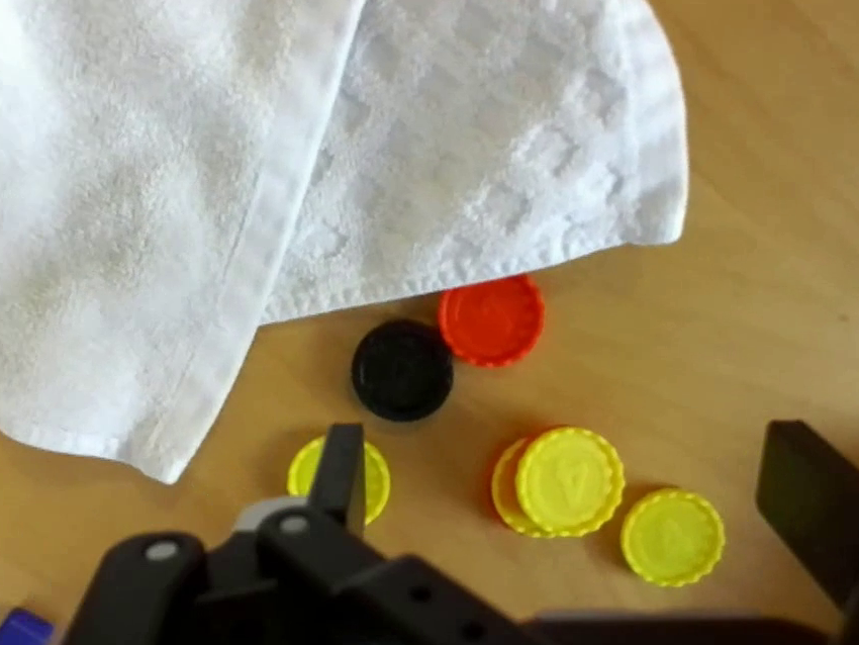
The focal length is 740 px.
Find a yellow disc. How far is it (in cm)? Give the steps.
Position in the image: (673, 537)
Endpoints: (619, 537), (725, 537)
Apparent size = 725 - 619 = 106 px
True size ~ 3.3 cm
Depth = focal length * true size / apparent size = 740 * 3.3 / 106 = 23.0 cm
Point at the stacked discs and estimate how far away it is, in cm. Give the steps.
Position in the image: (571, 479)
Endpoints: (490, 482), (625, 482)
Apparent size = 625 - 490 = 135 px
True size ~ 3.9 cm
Depth = focal length * true size / apparent size = 740 * 3.9 / 135 = 21.4 cm
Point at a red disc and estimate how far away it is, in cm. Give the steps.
Position in the image: (491, 323)
Endpoints: (442, 335), (544, 314)
Apparent size = sqrt((544 - 442)**2 + (335 - 314)**2) = 104 px
True size ~ 3.1 cm
Depth = focal length * true size / apparent size = 740 * 3.1 / 104 = 22.1 cm
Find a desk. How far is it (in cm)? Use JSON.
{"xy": [808, 290], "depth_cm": 22.2}
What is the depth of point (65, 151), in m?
0.21
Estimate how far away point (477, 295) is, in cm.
22.2
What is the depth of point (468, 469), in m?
0.24
